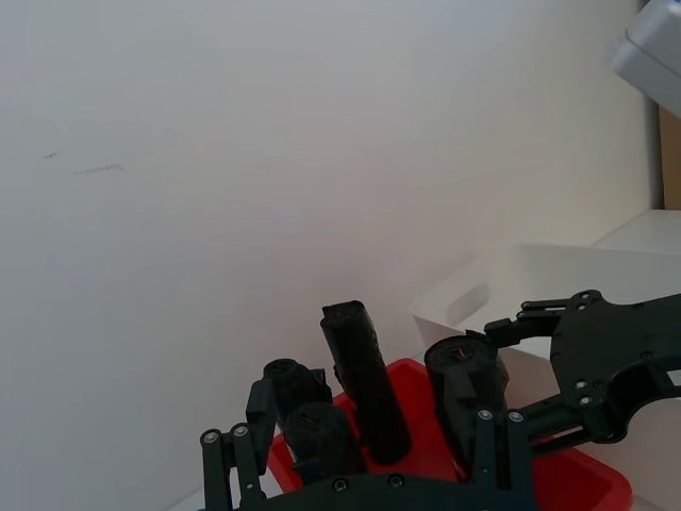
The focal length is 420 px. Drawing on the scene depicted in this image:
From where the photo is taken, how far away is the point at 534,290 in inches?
21.16

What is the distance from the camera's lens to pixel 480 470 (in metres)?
0.134

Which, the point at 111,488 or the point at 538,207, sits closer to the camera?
the point at 111,488

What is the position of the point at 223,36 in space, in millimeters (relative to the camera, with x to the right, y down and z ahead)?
(-118, -211, 414)

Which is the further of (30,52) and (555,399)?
(30,52)

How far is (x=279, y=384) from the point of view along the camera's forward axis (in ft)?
1.034

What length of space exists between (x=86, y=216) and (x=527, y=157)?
23.26 inches

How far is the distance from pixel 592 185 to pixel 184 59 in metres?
0.683

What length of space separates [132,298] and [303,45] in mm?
318

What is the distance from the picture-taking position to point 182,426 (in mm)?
439

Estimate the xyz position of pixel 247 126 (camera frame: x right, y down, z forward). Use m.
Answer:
(-0.099, -0.128, 0.436)

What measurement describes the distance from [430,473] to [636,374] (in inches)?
10.17

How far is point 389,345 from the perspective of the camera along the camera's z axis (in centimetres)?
55.5

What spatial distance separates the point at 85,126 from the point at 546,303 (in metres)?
0.402

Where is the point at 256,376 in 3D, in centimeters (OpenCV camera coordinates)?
(-9.6, 14.3, 47.2)

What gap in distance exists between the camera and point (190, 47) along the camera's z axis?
1.318 ft

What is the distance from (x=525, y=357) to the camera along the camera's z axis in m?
0.333

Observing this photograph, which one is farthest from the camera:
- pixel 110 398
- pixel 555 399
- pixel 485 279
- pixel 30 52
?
pixel 485 279

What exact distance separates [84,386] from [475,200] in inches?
20.46

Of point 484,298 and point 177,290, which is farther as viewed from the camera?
point 484,298

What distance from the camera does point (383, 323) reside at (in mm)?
546

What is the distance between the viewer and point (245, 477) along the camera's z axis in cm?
14.0

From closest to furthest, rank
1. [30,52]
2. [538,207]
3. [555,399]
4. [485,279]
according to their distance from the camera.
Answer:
1. [555,399]
2. [30,52]
3. [485,279]
4. [538,207]
